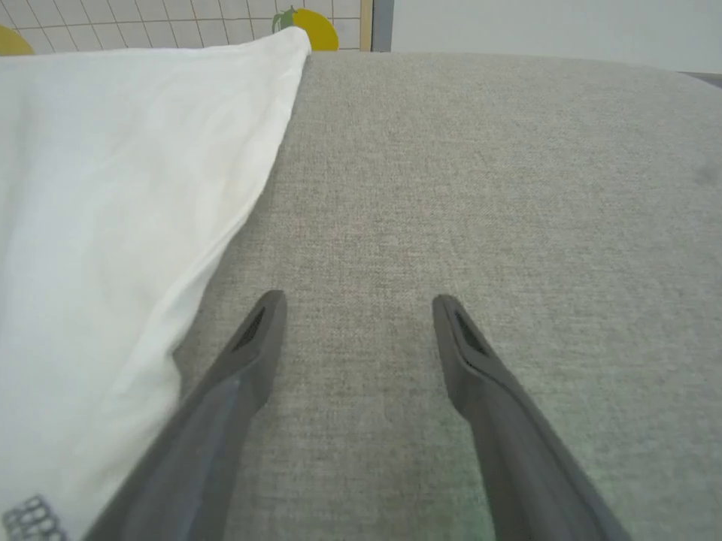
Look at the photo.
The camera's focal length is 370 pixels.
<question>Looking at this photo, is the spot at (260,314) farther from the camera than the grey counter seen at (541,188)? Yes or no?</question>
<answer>no</answer>
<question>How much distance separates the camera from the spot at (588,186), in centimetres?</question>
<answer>Roughly 14.9 centimetres from the viewpoint.</answer>
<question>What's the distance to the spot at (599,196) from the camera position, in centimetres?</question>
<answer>Roughly 14.5 centimetres.</answer>
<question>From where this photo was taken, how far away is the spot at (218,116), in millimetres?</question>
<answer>It's 170 millimetres away.</answer>
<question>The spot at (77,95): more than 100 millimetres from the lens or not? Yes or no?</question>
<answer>yes</answer>
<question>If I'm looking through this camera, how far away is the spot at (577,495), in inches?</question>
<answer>Maybe 2.2 inches.</answer>
